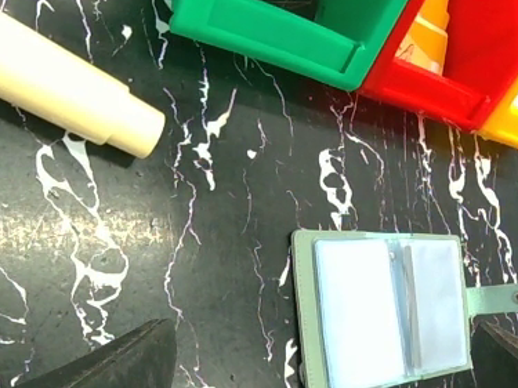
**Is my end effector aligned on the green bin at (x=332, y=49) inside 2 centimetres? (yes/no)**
no

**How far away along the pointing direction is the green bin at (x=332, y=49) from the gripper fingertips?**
roughly 0.219 metres

